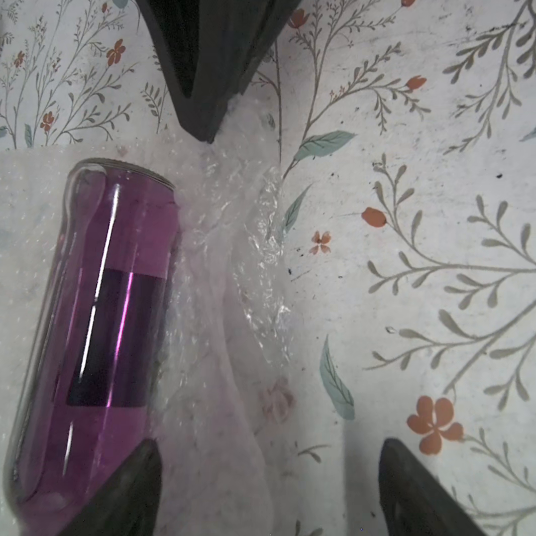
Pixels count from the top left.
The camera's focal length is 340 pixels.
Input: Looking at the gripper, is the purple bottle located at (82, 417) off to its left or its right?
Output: From what I can see, left.
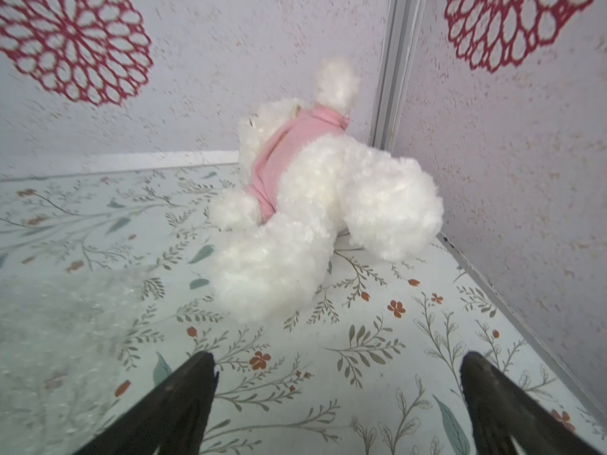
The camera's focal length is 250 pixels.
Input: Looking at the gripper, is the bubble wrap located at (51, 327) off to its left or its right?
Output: From what I can see, left.
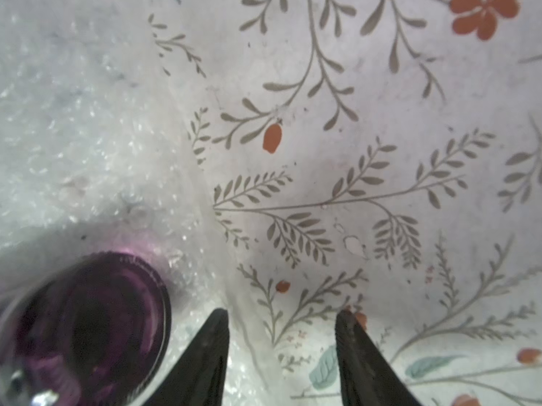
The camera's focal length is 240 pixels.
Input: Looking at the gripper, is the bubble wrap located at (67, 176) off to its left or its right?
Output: From what I can see, left.
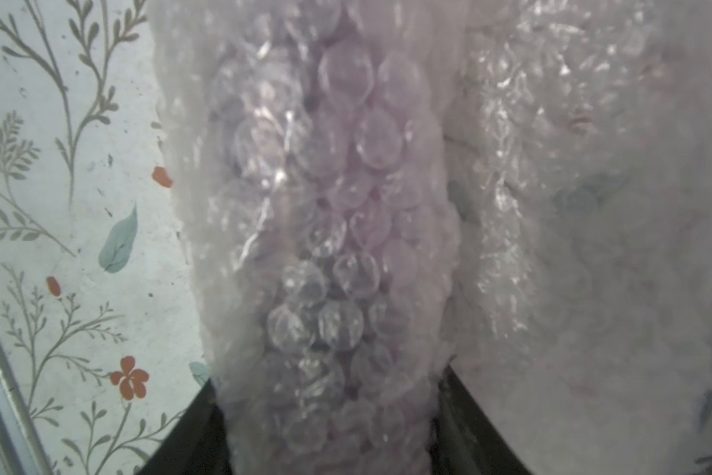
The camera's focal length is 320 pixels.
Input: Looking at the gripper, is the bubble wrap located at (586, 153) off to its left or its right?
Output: From what I can see, right.
